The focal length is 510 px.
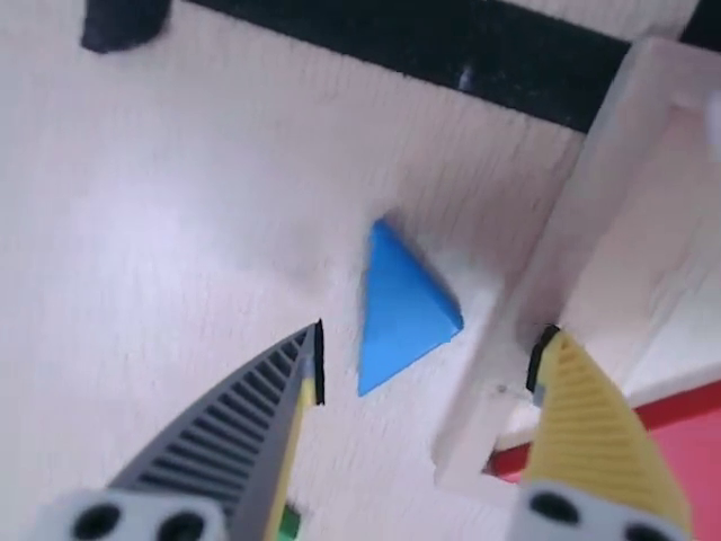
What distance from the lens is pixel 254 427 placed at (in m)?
0.091

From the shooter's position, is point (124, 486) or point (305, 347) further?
point (305, 347)

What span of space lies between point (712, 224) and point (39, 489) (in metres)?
0.215

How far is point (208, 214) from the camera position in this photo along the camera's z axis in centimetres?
12.6

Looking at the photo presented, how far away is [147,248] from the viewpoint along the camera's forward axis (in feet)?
0.433

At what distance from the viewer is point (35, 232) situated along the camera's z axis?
134 mm

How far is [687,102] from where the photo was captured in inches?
4.00

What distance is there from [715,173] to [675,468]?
7.7 cm

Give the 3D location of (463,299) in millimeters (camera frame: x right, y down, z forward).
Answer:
(29, 9, 127)

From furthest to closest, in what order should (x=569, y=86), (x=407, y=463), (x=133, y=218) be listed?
(x=407, y=463) > (x=133, y=218) > (x=569, y=86)

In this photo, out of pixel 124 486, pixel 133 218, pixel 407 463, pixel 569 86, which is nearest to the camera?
pixel 124 486

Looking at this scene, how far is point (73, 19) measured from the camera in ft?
0.366

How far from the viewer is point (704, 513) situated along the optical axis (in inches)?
5.44

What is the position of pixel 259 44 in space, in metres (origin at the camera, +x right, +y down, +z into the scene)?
(-0.019, -0.047, 0.109)

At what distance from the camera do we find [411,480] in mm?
152

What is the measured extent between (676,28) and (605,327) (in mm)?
66

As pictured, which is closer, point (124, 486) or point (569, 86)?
point (124, 486)

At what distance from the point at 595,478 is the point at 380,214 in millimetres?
68

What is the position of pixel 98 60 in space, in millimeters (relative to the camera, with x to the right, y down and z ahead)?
(-56, -45, 115)

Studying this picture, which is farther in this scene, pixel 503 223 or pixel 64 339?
pixel 64 339

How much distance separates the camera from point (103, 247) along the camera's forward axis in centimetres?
13.3

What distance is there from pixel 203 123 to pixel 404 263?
0.185 ft

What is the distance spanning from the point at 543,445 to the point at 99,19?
0.121m
